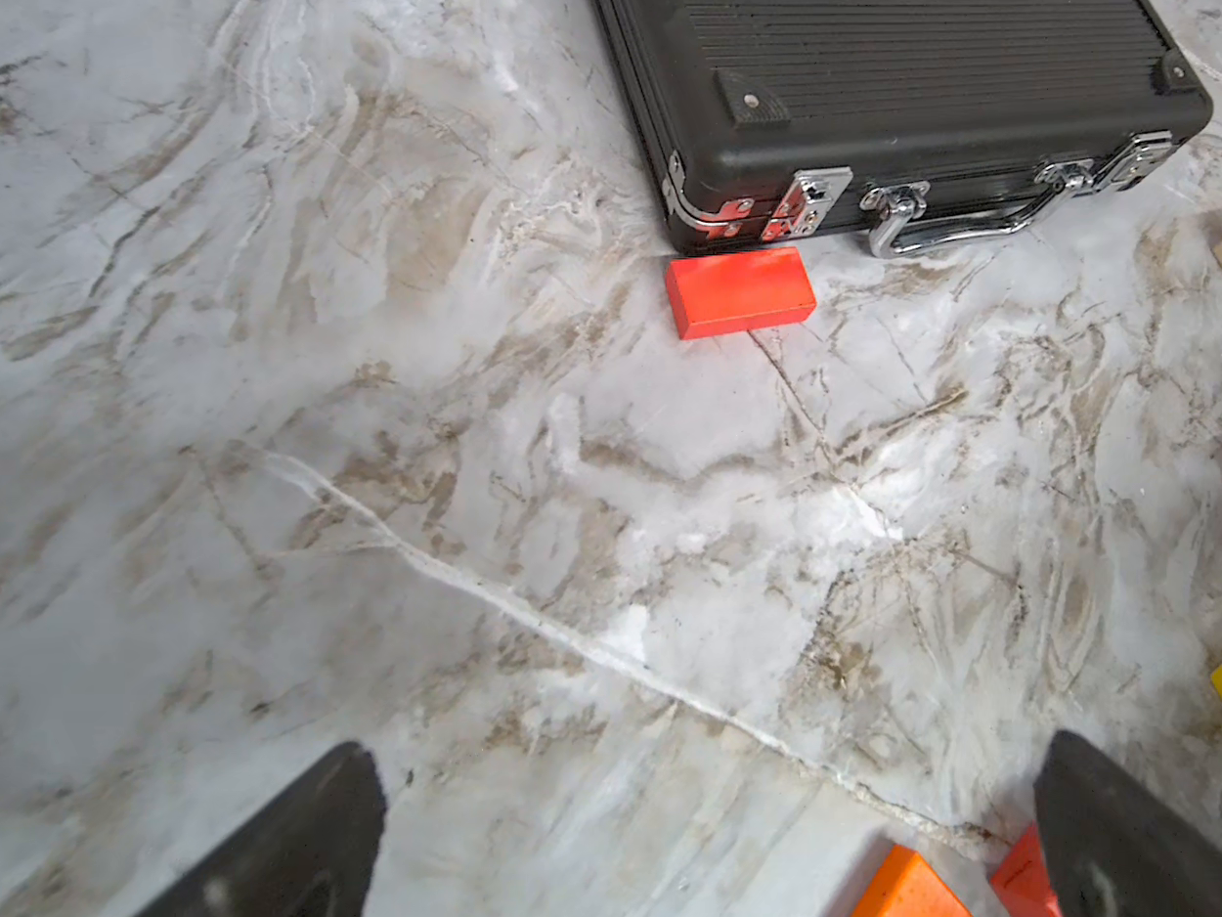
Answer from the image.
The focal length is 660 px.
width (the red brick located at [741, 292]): 3.2 cm
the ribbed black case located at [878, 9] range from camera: 29.6 cm
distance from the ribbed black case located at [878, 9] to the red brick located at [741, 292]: 13.8 cm
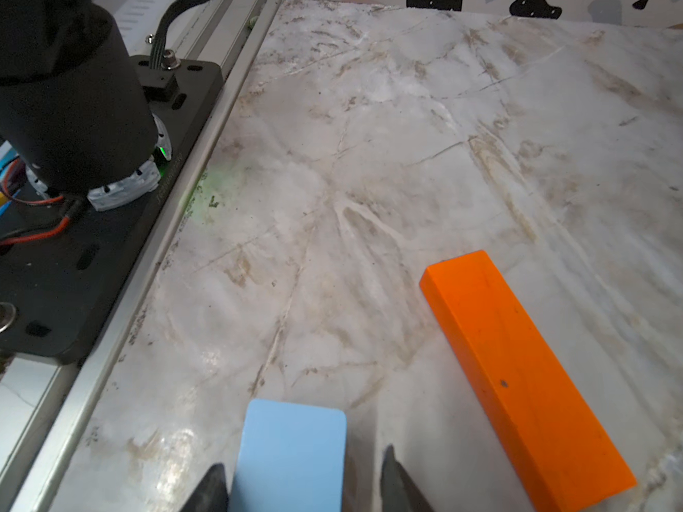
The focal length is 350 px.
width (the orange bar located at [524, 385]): 3.1 cm
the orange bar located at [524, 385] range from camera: 12.2 cm
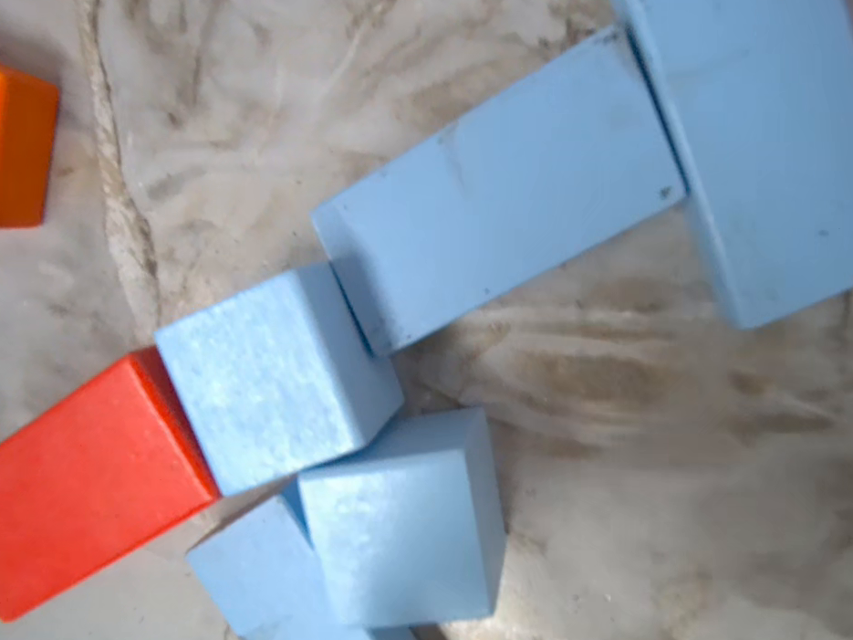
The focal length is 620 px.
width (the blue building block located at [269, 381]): 3.3 cm
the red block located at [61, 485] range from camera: 11.5 cm
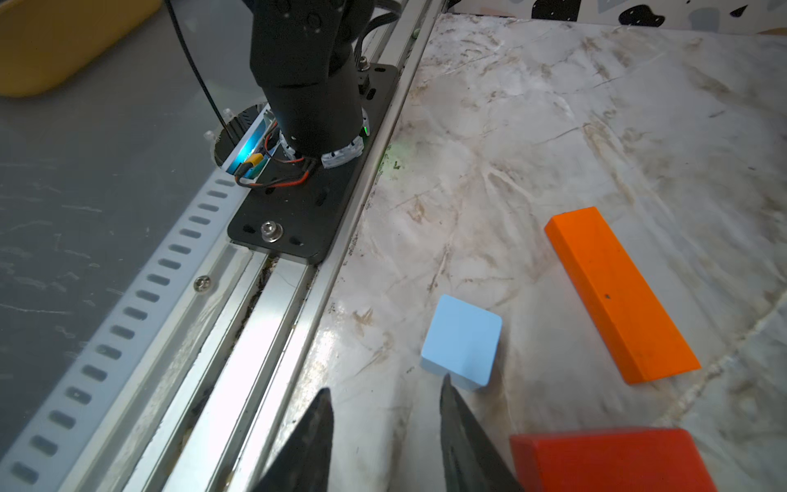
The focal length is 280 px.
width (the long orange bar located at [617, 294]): 3.3 cm
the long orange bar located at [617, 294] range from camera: 14.4 cm
